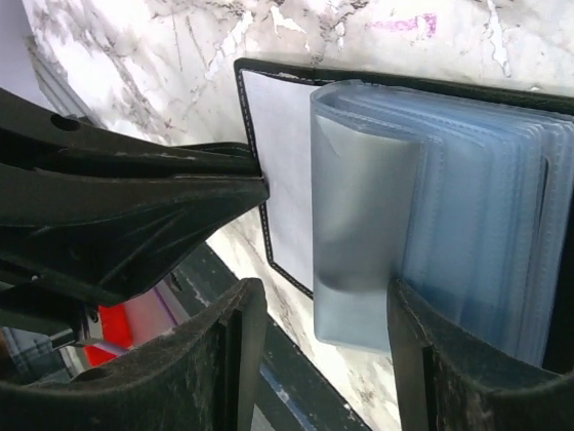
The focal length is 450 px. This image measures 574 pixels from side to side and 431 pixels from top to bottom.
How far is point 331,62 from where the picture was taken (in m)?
0.152

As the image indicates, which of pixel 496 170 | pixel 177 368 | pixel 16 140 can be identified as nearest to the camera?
pixel 177 368

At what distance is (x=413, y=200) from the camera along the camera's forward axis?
0.126 metres

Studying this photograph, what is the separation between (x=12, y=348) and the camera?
2.354 m

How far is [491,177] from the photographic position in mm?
105

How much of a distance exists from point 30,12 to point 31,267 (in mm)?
484

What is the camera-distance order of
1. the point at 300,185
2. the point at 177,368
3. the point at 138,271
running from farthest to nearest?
1. the point at 138,271
2. the point at 300,185
3. the point at 177,368

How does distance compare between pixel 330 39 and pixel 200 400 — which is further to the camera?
pixel 330 39

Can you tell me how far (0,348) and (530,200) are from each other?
9.061 feet

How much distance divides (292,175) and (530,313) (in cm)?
10.6

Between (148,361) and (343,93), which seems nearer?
(148,361)

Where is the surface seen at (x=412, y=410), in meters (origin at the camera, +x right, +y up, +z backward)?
(0.027, -0.042, -0.092)

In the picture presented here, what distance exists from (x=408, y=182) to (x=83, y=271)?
0.128 meters

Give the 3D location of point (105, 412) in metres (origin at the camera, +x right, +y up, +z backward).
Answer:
(-0.020, -0.022, -0.052)

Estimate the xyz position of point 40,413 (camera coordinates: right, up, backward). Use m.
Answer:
(-0.024, -0.020, -0.047)

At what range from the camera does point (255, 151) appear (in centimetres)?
20.7

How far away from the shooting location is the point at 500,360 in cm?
7.4

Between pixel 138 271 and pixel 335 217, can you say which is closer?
pixel 335 217

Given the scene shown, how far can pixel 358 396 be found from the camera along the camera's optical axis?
0.733 ft

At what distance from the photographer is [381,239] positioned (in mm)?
138

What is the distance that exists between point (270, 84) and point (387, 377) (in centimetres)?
13.5

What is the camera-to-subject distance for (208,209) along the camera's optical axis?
19.5 centimetres

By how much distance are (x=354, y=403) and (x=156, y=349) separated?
0.554 ft
